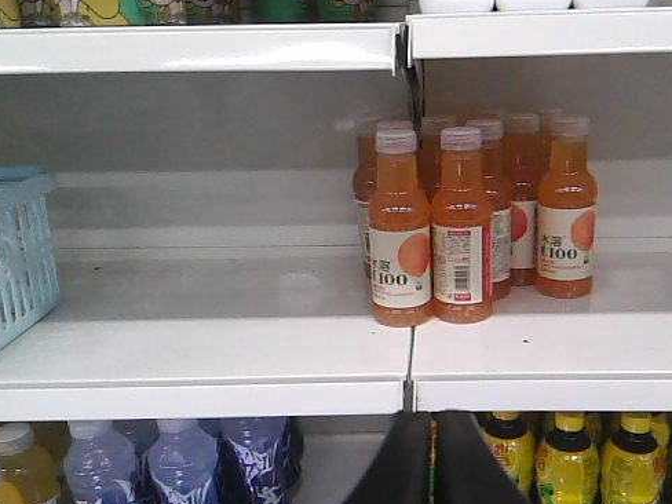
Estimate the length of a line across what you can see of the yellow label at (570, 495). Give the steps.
Actual size ~ 6.0 cm
Edge pixels: (538, 494), (594, 497)
Size in pixels = sqrt((594 - 538)**2 + (497 - 494)**2) = 56 px
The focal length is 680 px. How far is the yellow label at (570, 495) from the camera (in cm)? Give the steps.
Depth = focal length * actual size / size in pixels = 680 * 6.0 / 56 = 72.9 cm
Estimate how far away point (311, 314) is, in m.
0.747
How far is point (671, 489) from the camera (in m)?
0.834
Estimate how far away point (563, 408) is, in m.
0.610
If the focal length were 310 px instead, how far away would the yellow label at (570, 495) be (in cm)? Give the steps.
Depth = focal length * actual size / size in pixels = 310 * 6.0 / 56 = 33.2 cm
